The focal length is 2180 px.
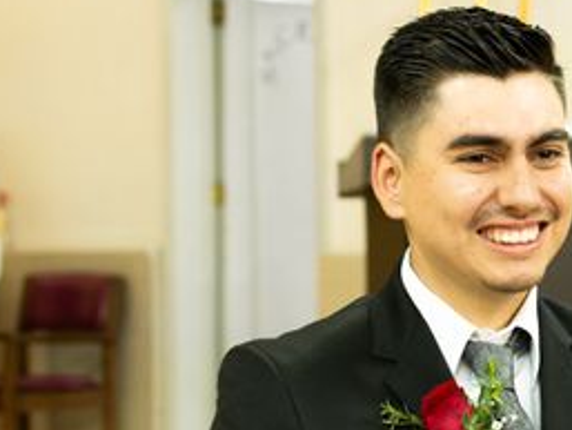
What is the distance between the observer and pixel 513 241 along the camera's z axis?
6.88ft

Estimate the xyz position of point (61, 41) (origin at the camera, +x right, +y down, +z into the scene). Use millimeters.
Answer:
(-941, -729, 9273)

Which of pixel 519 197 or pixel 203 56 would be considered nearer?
pixel 519 197

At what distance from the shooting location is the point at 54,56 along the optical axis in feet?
30.5

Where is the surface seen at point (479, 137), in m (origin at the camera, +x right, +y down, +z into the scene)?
(0.19, -0.08, 2.11)

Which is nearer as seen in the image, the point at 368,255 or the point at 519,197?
the point at 519,197

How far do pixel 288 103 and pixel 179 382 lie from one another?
1246 mm

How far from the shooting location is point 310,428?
215cm

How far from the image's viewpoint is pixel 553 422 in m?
2.17

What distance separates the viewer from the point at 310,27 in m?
9.23

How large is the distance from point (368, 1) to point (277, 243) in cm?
158

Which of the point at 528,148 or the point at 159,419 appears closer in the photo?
the point at 528,148

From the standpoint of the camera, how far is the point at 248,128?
9.02m

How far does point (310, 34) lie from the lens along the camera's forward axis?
9232 millimetres

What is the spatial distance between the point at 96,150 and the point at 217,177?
1.76 ft

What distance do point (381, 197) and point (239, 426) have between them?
27cm

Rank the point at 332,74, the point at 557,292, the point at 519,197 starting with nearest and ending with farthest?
the point at 519,197
the point at 557,292
the point at 332,74

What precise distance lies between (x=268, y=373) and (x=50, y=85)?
7235mm

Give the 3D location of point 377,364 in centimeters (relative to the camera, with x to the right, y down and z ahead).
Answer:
(9, 15, 220)

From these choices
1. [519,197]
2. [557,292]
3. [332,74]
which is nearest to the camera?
[519,197]

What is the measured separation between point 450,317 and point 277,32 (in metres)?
6.98

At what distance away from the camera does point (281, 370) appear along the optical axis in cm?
217

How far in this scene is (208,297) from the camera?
354 inches
